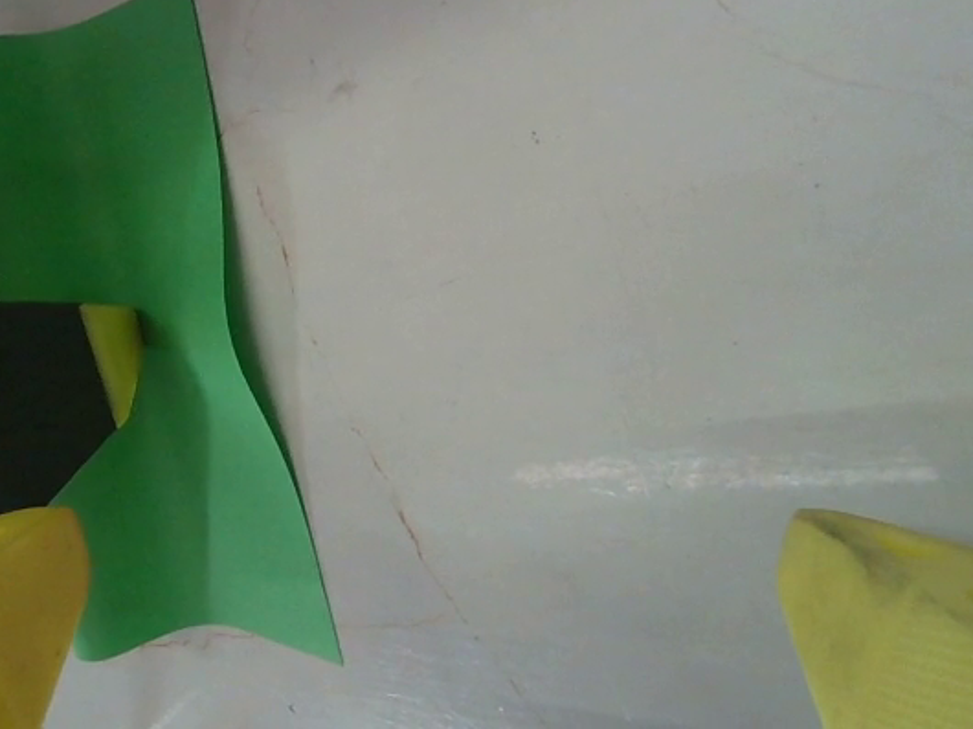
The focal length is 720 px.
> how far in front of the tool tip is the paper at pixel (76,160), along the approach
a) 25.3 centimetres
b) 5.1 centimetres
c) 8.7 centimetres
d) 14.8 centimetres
d
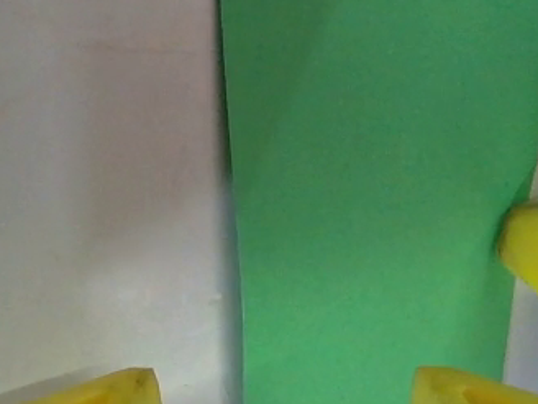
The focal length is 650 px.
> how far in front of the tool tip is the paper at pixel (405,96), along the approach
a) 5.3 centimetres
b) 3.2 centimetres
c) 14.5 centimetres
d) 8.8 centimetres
a
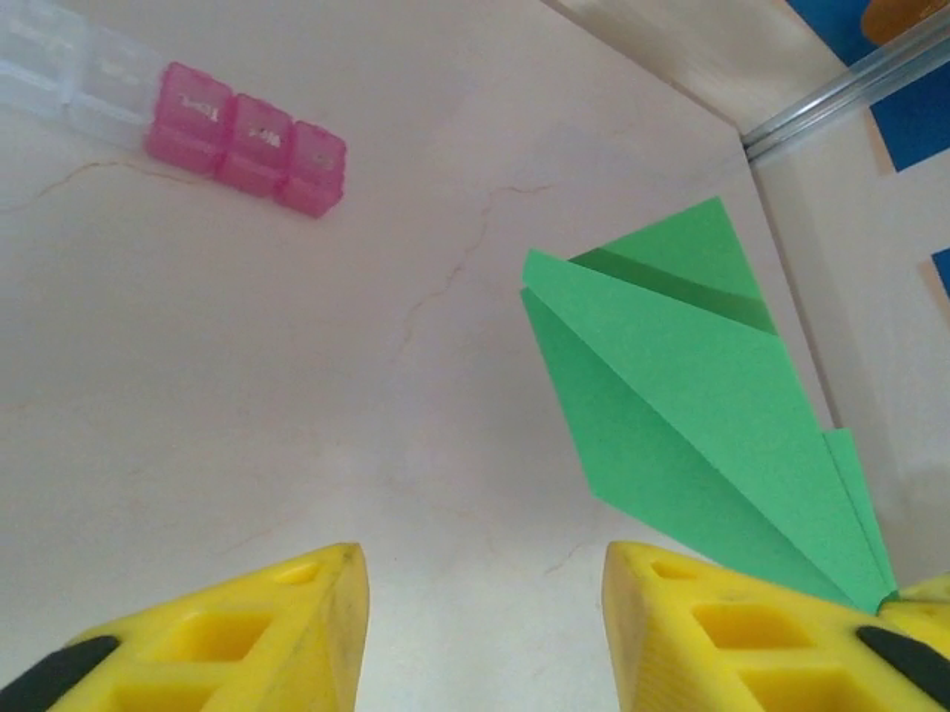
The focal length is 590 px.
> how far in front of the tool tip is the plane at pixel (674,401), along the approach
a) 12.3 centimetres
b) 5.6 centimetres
a
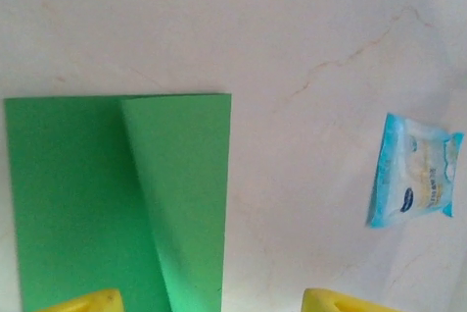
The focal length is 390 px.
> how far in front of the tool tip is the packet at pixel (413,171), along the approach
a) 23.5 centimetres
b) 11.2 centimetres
a
